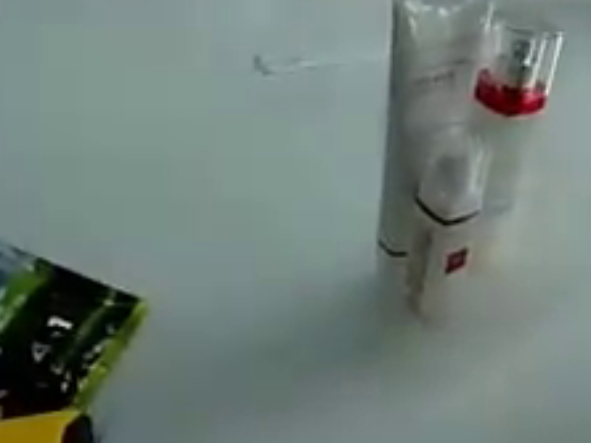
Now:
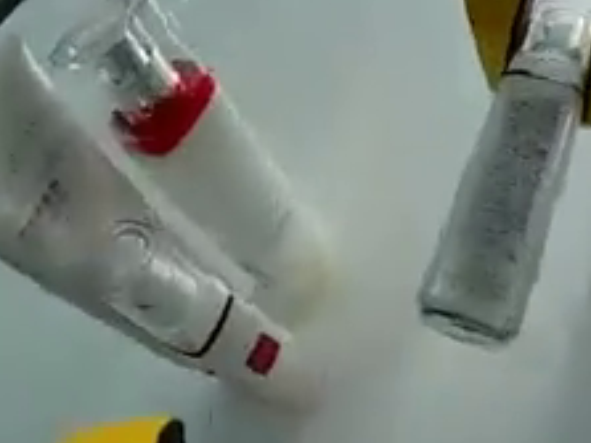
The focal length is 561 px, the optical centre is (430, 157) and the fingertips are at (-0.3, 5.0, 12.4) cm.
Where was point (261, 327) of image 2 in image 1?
[467, 245]
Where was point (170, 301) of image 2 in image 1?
[460, 180]
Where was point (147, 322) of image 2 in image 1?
[432, 179]
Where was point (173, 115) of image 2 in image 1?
[513, 100]
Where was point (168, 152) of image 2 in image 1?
[498, 113]
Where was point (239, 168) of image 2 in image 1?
[517, 157]
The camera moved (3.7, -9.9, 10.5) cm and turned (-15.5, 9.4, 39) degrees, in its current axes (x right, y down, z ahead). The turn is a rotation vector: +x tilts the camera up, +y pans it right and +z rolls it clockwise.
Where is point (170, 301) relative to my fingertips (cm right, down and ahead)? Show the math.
Match in image 1: (460, 180)
Lens distortion: large, but it has little effect on this depth
Without the rotation = (460, 180) rotated by (15.5, -9.4, -39) degrees = (331, 43)
Disparity in y = 43 - 301 = -258 px
Pixels from centre = 43 - 157 = -114 px
Depth = (focal length * move down - pixels from centre * move ahead) / disparity = (561 * (-9.9) - (-114) * 10.5) / (-258) = (-5553.9 - (-1197)) / (-258) = -4356.9 / (-258) = 16.9 cm
Right of the camera ~ -8.7 cm
Down from the camera ~ 4.8 cm
From the fingertips = (right, down, depth) - fingertips = (-8.7, 4.8, 16.9) - (-0.3, 5.0, 12.4) = (-8.4, -0.2, 4.5) cm
Between the fingers? no
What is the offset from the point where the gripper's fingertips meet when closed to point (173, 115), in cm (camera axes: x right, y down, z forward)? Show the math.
Match in image 1: (513, 100)
Lens distortion: large, but it has little effect on this depth
Without the rotation = (513, 100) rotated by (15.5, -9.4, -39) degrees = (319, -62)
Disparity in y = -62 - 115 = -177 px
Pixels from centre = -62 - 157 = -219 px
Depth = (focal length * move down - pixels from centre * move ahead) / disparity = (561 * (-9.9) - (-219) * 10.5) / (-177) = (-5553.9 - (-2299.5)) / (-177) = -3254.4 / (-177) = 18.4 cm
Right of the camera ~ -9.1 cm
Down from the camera ~ -1.5 cm
From the fingertips = (right, down, depth) - fingertips = (-9.1, -1.5, 18.4) - (-0.3, 5.0, 12.4) = (-8.8, -6.5, 6.0) cm
Between the fingers? no
